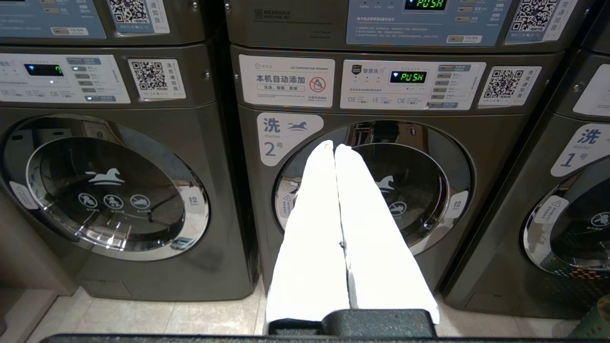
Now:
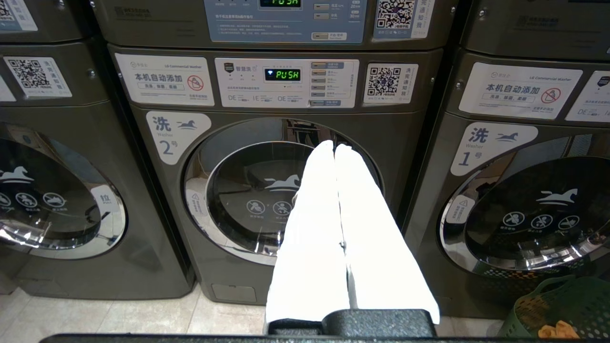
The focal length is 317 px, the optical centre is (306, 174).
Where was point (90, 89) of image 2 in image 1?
[202, 91]
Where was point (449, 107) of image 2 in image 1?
[561, 109]
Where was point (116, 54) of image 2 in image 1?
[240, 56]
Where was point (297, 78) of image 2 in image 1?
[421, 80]
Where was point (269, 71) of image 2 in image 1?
[395, 73]
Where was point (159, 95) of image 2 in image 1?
[277, 97]
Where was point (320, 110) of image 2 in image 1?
[435, 112]
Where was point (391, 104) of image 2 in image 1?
[505, 106]
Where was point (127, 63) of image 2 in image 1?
[251, 65]
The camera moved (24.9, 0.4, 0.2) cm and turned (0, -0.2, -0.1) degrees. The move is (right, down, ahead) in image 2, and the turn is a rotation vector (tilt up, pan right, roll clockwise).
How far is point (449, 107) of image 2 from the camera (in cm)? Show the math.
Match in image 1: (561, 109)
Lens distortion: small
Corrected for the turn = (561, 109) rotated by (0, 0.2, 0.1) degrees = (563, 109)
Shift in x = 563 − 449 = 114 px
Pixels from centre = 563 − 306 = 257 px
Depth = (focal length × move right − pixels from centre × move ahead) ÷ shift = (317 × 24.9 − 257 × 0.2) ÷ 114 = (7893.3 − 51.4) ÷ 114 = 7841.9 ÷ 114 = 68.8 cm
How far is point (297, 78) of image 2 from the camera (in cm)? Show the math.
Match in image 1: (421, 80)
Lens distortion: small
Corrected for the turn = (421, 80) rotated by (0, 0.2, 0.1) degrees = (422, 80)
Shift in x = 422 − 297 = 125 px
Pixels from centre = 422 − 306 = 116 px
Depth = (focal length × move right − pixels from centre × move ahead) ÷ shift = (317 × 24.9 − 116 × 0.2) ÷ 125 = (7893.3 − 23.2) ÷ 125 = 7870.1 ÷ 125 = 63.0 cm
